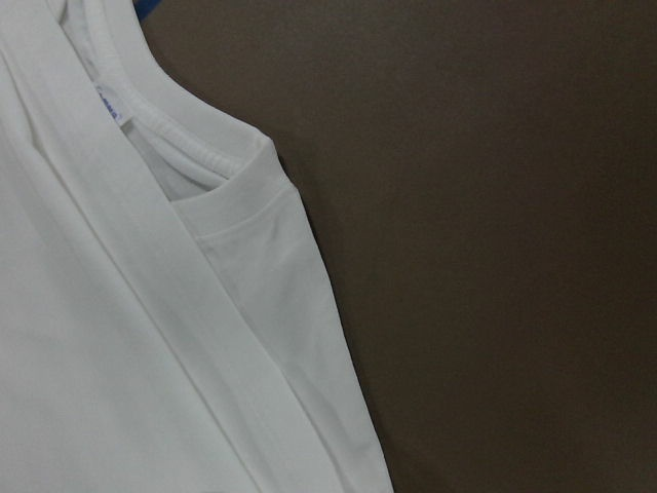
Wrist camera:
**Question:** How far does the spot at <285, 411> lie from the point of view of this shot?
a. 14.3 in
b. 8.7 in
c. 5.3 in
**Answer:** b. 8.7 in

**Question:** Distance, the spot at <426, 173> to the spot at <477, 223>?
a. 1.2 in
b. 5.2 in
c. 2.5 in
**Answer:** a. 1.2 in

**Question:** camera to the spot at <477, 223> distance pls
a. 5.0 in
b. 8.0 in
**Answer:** b. 8.0 in

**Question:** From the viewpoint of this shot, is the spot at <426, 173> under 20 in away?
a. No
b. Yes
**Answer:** b. Yes

